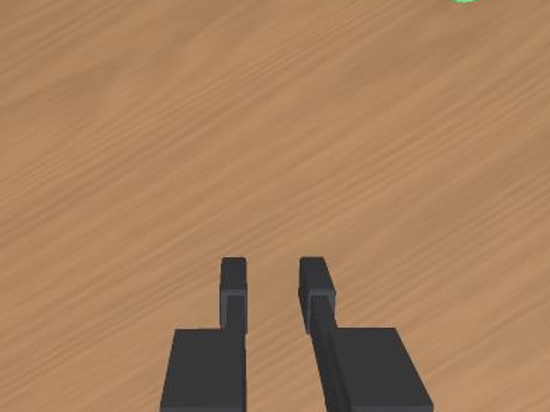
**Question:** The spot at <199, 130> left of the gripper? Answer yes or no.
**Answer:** Yes.

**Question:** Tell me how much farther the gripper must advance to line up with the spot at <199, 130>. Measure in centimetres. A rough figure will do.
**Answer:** Roughly 3 centimetres ahead of the tips.

